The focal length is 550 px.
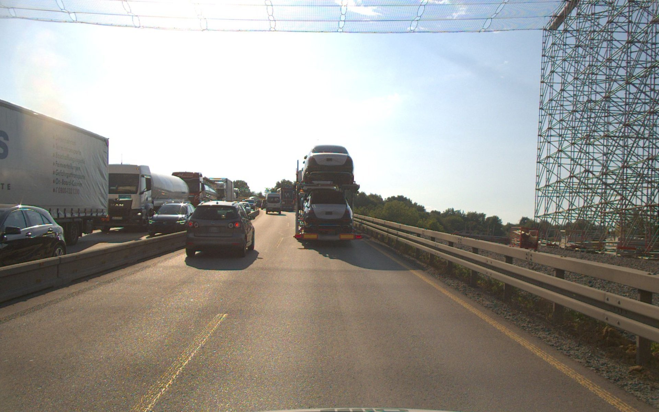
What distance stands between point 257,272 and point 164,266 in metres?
2.54

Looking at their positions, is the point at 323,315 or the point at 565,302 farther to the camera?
the point at 323,315

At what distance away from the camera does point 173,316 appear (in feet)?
24.9

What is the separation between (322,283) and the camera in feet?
36.6

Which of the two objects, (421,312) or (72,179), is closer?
(421,312)

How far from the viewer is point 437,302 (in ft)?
29.7

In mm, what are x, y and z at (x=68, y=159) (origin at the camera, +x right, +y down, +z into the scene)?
(-9042, -1391, 18784)

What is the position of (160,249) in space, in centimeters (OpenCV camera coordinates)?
(-526, 133, 1670)

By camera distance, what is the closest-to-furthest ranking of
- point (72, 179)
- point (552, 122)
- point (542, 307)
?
point (542, 307)
point (72, 179)
point (552, 122)

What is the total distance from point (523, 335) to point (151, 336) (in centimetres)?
443

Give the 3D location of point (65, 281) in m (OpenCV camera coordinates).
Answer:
(-5.06, 1.40, 10.40)

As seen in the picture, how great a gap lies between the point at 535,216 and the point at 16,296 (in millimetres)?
39663

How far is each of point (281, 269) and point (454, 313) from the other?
606 cm

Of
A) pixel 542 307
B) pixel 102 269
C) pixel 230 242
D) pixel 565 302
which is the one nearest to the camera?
pixel 565 302

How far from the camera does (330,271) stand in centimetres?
1333

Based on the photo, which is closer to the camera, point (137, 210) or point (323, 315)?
point (323, 315)

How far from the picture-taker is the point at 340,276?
1227 centimetres

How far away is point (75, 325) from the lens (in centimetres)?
694

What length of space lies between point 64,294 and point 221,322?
3.79 metres

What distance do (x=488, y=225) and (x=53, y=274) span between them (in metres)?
24.9

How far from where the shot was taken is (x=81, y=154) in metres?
19.9

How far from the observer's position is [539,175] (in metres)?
42.4

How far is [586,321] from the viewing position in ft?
20.4
